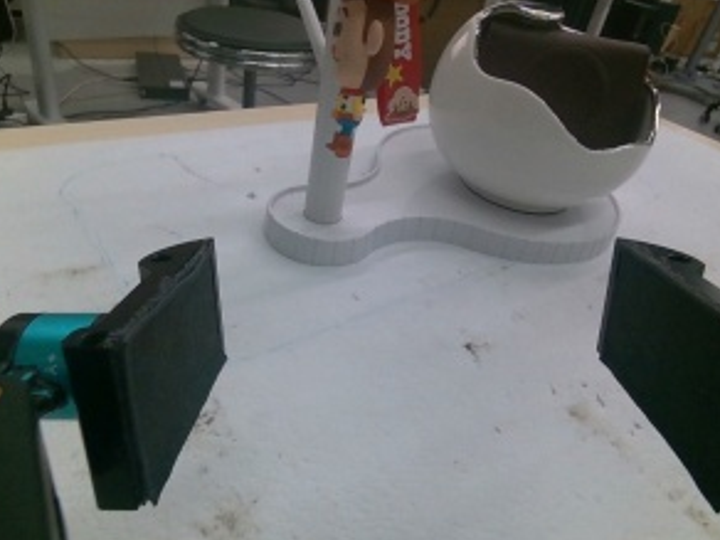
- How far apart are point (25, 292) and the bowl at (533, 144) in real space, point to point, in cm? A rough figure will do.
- approximately 25 cm
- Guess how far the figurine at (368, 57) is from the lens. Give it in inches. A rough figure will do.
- approximately 8 in
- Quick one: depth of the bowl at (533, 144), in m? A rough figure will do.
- approximately 0.28 m
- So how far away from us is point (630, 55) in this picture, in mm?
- approximately 305 mm
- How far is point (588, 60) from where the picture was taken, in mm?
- approximately 304 mm
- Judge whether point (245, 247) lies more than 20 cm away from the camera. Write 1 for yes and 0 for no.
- 1
